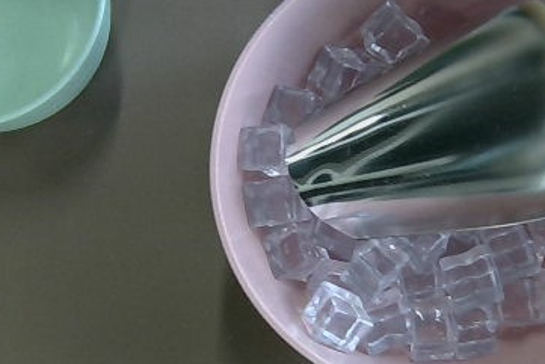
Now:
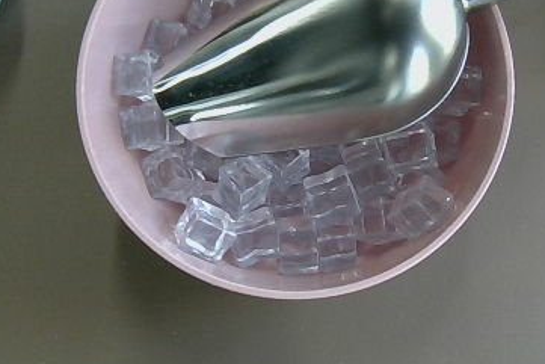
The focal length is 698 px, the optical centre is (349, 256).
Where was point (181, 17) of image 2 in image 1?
[303, 81]
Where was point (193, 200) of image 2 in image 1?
[325, 284]
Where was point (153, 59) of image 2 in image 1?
[286, 133]
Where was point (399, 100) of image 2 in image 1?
out of view
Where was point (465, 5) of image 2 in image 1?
out of view
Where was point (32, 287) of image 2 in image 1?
out of view
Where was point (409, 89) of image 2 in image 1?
out of view
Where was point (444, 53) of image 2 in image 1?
out of view
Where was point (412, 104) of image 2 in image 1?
out of view
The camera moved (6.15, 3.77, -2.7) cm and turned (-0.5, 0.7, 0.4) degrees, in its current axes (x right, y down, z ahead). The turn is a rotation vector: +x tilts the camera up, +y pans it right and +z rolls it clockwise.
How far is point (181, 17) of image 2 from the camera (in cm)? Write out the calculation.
Same point in image 1: (303, 81)
Lens distortion: small
With the camera's turn undone = (303, 81) rotated by (0.5, -0.7, -0.4) degrees = (293, 75)
Disparity in x = 293 − 181 = 112 px
Pixels from centre = 293 − 349 = -56 px
Depth = (focal length × move right − pixels from centre × move ahead) / disparity = (698 × 6.15 − (-56) × (-2.7)) / 112 = (4292.7 − 151.2) / 112 = 4141.5 / 112 = 37.0 cm
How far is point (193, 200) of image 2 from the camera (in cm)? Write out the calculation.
Same point in image 1: (325, 284)
Lens distortion: small
With the camera's turn undone = (325, 284) rotated by (0.5, -0.7, -0.4) degrees = (317, 278)
Disparity in x = 317 − 193 = 124 px
Pixels from centre = 317 − 349 = -32 px
Depth = (focal length × move right − pixels from centre × move ahead) / disparity = (698 × 6.15 − (-32) × (-2.7)) / 124 = (4292.7 − 86.4) / 124 = 4206.3 / 124 = 33.9 cm
